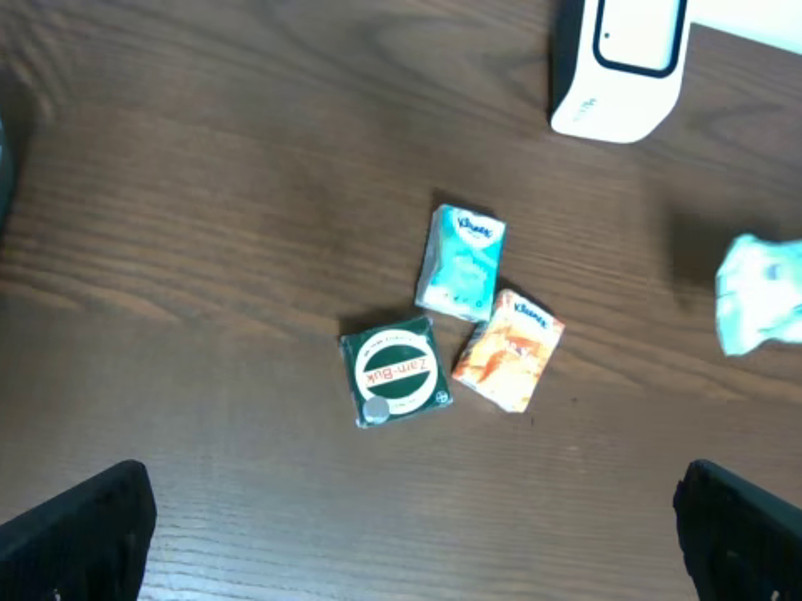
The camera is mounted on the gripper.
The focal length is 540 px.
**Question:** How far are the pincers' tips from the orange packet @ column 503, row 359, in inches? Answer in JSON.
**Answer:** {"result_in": 11.2}

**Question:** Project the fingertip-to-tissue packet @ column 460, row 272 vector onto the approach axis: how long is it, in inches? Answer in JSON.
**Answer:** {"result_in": 10.8}

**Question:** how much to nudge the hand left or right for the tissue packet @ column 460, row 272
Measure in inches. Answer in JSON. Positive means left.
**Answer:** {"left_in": -1.3}

